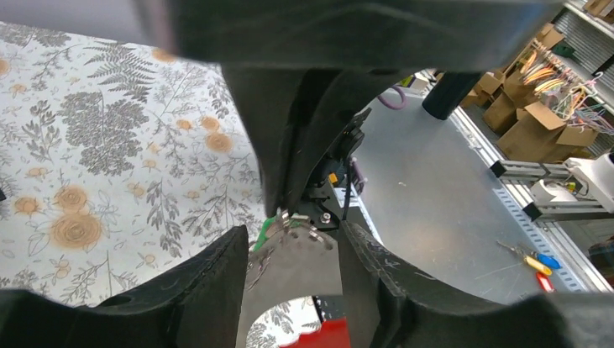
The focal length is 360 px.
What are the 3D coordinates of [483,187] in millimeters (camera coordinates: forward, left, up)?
(714, -345, -26)

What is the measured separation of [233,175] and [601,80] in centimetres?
408.6

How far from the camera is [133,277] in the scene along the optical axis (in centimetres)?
34.6

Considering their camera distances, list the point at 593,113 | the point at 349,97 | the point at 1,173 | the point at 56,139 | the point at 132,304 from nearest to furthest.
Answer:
the point at 132,304 < the point at 349,97 < the point at 1,173 < the point at 56,139 < the point at 593,113

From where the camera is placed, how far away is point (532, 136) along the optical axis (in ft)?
8.605

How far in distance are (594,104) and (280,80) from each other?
3.682 m

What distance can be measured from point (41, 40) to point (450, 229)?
68.8 cm

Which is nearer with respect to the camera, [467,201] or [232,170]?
[232,170]

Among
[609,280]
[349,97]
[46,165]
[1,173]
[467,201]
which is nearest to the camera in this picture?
[349,97]

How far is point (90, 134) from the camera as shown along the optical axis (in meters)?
0.442

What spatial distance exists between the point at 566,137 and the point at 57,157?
3.021m

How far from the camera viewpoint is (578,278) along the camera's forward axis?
2.063 ft

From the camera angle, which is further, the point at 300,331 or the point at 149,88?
the point at 149,88

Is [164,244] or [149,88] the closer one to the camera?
[164,244]

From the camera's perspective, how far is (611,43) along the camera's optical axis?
129.32 inches

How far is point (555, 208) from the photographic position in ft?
2.364

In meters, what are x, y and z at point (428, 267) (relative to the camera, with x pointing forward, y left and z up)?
(0.508, -0.171, -0.132)

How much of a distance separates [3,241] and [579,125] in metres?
3.139

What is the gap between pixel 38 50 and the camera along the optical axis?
50.5 cm

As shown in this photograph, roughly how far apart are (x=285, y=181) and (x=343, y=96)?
0.056 metres

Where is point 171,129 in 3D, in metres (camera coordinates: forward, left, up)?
(0.502, 0.189, 0.061)

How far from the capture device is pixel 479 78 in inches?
30.29

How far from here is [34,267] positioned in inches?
12.49
